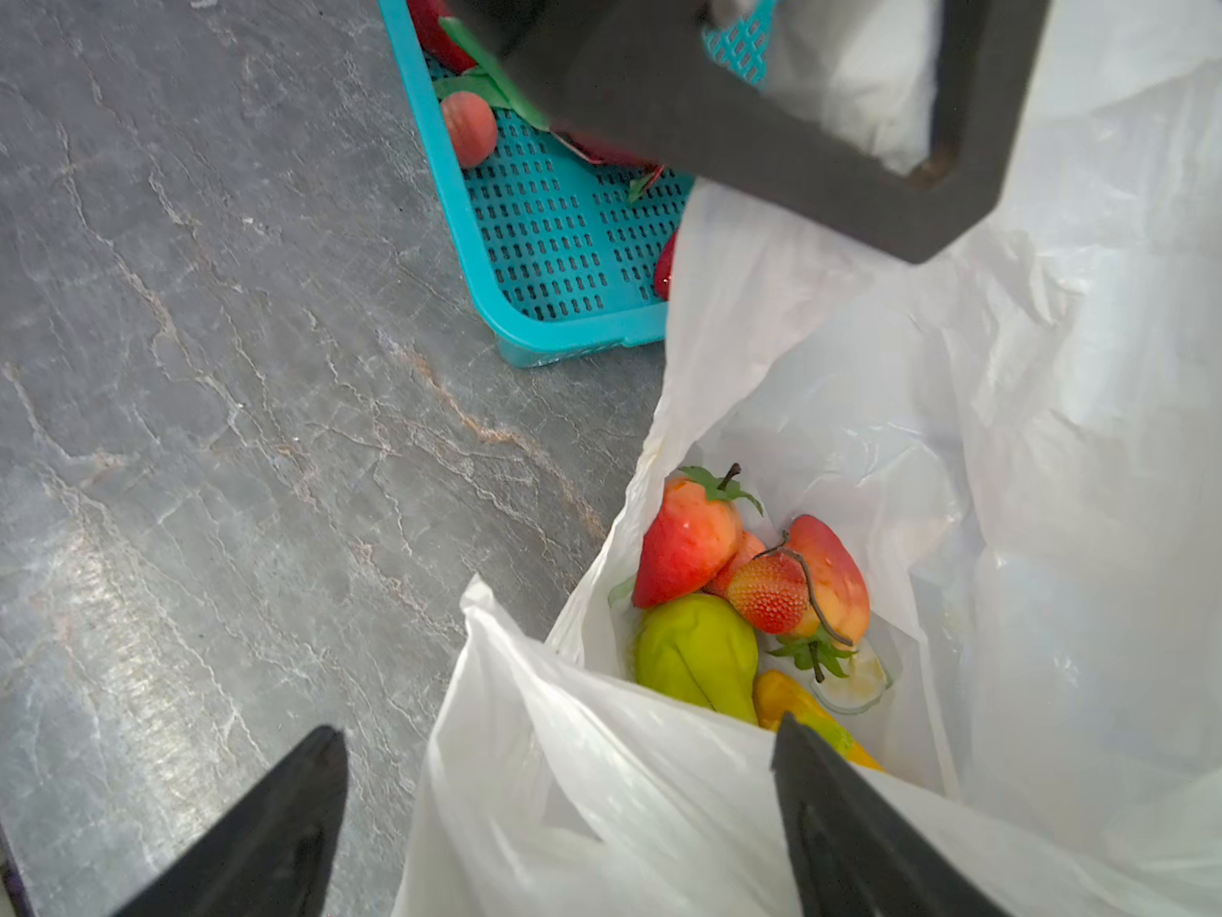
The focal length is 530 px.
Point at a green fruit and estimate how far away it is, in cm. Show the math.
Pixel: (695, 646)
Endpoints: (641, 630), (756, 667)
Span in pixels = √((756 − 641)² + (667 − 630)²) = 121 px
True span ≈ 5.7 cm
Depth = focal length × true span / span in pixels = 530 × 5.7 / 121 = 25.0 cm
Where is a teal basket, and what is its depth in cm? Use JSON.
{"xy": [559, 247], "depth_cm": 37.2}
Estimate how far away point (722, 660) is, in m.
0.254
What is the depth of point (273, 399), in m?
0.297
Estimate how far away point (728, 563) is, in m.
0.278
